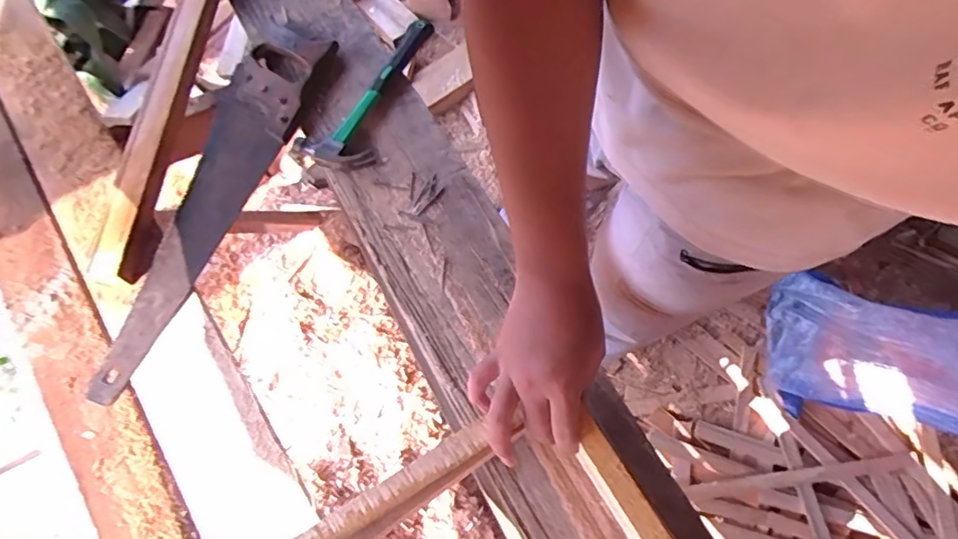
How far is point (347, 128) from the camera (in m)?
0.724
